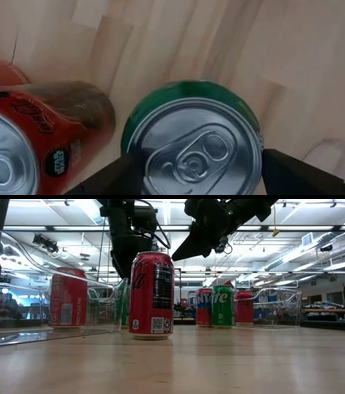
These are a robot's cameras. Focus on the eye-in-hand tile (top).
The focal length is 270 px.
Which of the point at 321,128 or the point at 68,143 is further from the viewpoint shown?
the point at 321,128

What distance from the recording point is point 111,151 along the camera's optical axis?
23.2cm

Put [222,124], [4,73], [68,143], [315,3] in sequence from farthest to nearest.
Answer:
[315,3], [4,73], [68,143], [222,124]

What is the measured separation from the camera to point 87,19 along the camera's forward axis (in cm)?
22.1

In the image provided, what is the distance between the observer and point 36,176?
4.26 inches

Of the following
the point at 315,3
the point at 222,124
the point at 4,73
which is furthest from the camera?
the point at 315,3

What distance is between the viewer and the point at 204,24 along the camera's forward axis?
21.9 cm

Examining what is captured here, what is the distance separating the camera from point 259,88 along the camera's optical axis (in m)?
0.223

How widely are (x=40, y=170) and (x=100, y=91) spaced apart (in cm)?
11.7

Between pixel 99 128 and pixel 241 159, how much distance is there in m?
0.102

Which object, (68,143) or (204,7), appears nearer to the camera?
(68,143)

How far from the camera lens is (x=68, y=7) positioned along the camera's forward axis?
0.220 meters

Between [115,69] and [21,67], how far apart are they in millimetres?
80

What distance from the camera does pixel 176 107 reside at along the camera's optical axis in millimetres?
105

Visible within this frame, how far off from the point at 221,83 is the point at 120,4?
0.103 metres

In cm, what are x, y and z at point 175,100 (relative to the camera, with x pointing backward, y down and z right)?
(-10.5, 0.1, 0.1)

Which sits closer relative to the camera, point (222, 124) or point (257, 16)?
point (222, 124)

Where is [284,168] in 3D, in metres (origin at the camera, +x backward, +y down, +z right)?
(-0.085, 0.023, 0.036)

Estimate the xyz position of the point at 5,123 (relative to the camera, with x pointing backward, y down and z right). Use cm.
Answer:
(-10.7, 1.1, -6.8)

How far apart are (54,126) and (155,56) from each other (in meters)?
0.118

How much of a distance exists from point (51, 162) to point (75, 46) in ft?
0.434

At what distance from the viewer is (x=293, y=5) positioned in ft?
0.708

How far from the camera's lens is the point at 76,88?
0.611ft
